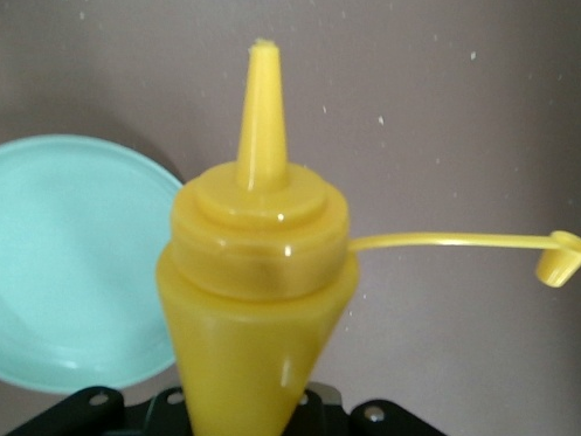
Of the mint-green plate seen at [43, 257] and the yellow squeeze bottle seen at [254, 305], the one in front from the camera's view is the yellow squeeze bottle.
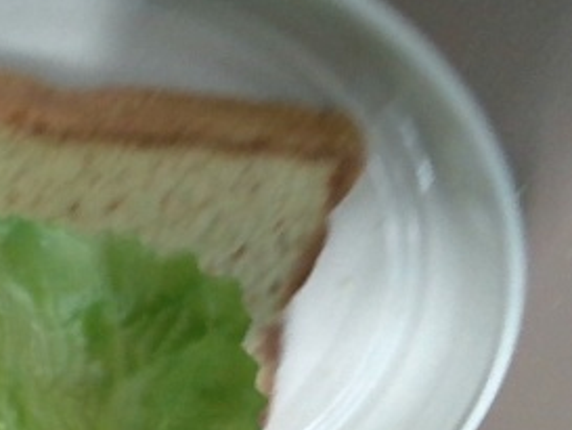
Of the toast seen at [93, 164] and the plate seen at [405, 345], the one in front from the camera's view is the toast.
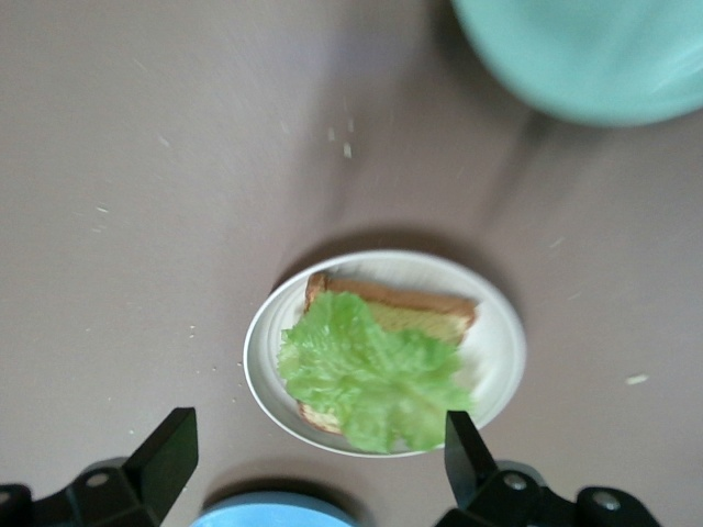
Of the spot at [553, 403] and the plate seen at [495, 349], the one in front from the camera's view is the plate seen at [495, 349].
